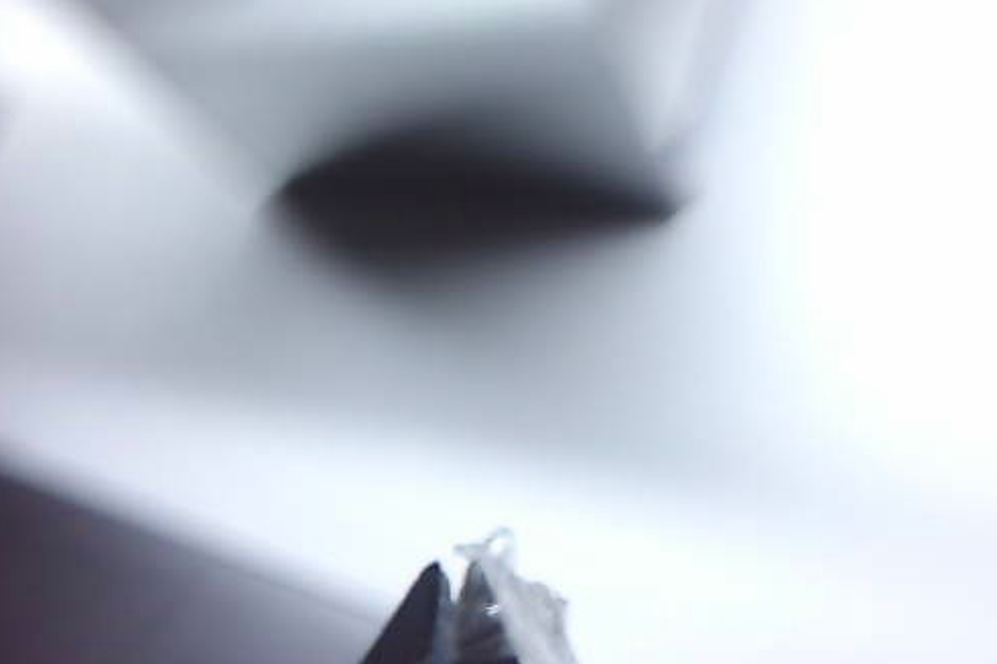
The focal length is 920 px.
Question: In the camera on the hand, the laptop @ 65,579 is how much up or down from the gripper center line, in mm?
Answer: down 215mm

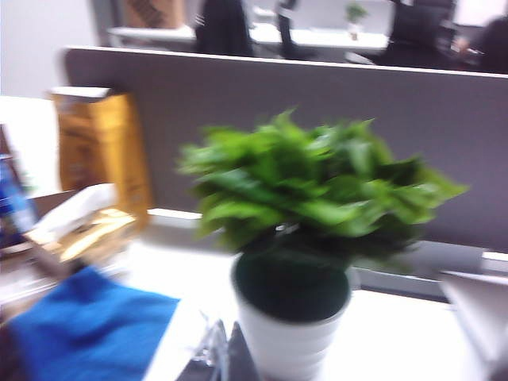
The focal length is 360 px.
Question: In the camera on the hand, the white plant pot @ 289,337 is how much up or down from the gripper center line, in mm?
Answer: down 248mm

